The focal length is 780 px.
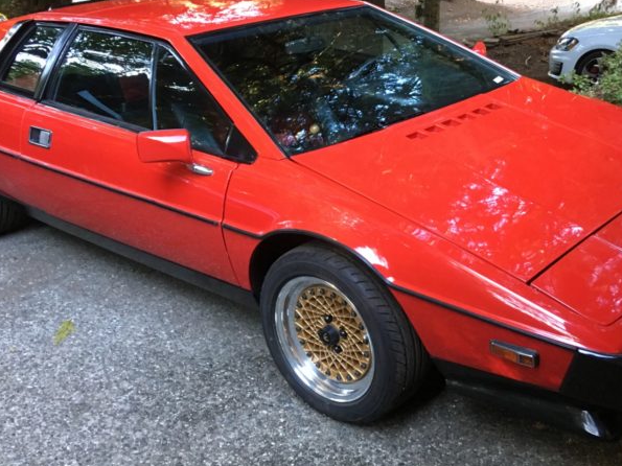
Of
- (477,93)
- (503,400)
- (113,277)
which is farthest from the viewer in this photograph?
(113,277)

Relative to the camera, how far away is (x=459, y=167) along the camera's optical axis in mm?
2941

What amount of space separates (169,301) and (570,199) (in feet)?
6.95

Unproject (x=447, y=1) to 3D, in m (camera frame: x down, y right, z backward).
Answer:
(-5.86, 3.46, -19.27)

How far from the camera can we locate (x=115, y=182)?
11.7 feet

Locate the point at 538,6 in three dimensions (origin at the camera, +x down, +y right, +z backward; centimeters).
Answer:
(-548, 552, -1833)

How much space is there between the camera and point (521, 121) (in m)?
3.37

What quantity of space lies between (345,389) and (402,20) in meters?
2.07

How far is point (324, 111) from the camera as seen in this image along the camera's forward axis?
10.8 feet

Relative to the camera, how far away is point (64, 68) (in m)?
3.91

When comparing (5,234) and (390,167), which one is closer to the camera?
(390,167)

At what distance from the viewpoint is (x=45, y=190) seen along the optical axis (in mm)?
4035

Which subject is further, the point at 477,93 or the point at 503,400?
the point at 477,93

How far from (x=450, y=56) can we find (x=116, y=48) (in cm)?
164

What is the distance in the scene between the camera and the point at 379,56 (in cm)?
370

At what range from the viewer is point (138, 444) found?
117 inches

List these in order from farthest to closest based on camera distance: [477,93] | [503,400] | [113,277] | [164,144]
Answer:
[113,277] → [477,93] → [164,144] → [503,400]

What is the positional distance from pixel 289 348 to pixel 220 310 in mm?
866

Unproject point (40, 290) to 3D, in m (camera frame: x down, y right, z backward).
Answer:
(0.30, -1.42, -4.20)

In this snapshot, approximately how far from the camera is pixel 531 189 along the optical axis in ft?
9.25

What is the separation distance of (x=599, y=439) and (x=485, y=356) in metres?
0.41

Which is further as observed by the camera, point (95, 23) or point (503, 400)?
point (95, 23)

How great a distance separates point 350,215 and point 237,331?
1.22 meters
